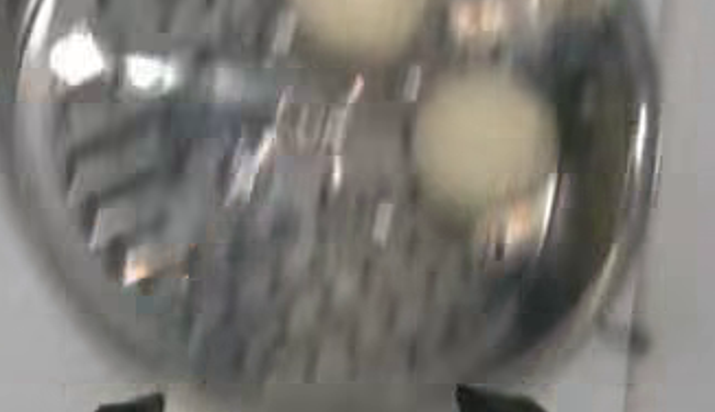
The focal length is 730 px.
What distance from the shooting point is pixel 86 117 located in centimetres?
33.1

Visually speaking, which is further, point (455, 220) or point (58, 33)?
point (455, 220)

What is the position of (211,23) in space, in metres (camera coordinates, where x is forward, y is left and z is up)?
(0.361, 0.074, 0.091)

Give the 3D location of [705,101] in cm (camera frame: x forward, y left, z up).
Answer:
(60.1, -27.1, 8.1)

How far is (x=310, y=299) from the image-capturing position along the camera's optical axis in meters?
0.35

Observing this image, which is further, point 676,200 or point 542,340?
point 676,200

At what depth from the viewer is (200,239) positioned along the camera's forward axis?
337 millimetres

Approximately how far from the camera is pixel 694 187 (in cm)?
58.8

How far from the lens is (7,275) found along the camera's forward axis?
1.448 feet

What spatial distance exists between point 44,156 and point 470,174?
199 mm

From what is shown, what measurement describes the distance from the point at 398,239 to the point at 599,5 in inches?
5.96

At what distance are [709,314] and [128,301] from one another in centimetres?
44.7

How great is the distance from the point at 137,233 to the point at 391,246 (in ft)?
0.41

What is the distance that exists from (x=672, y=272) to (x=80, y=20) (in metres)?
0.46

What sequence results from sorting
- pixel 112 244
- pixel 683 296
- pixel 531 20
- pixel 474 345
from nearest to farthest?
pixel 112 244 < pixel 474 345 < pixel 531 20 < pixel 683 296

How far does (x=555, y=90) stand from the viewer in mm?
391

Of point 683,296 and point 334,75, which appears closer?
point 334,75

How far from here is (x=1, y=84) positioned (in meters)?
0.28

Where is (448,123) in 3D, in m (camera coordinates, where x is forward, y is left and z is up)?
(0.358, -0.043, 0.039)

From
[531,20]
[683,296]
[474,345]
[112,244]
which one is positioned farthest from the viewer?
[683,296]

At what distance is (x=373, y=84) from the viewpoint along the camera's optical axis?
0.38 m

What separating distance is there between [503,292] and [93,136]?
8.44 inches

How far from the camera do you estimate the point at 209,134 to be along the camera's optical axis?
34.8 centimetres
